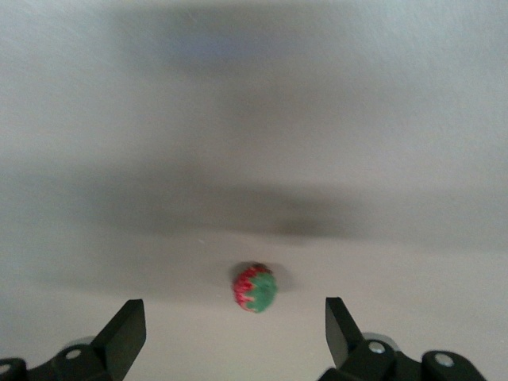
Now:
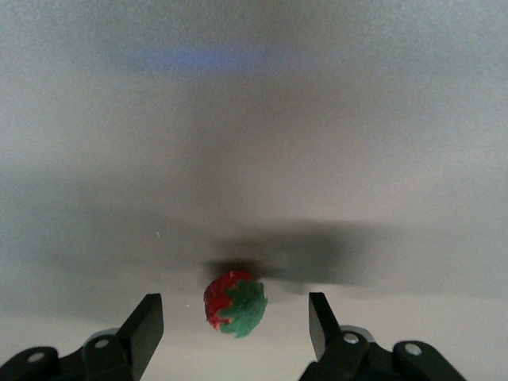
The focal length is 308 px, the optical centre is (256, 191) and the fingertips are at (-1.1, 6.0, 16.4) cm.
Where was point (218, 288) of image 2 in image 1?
[242, 278]
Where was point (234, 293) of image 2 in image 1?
[254, 281]
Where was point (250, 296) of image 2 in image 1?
[266, 283]
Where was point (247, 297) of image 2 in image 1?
[264, 284]
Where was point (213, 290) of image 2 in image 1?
[238, 280]
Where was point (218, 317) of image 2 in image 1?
[242, 299]
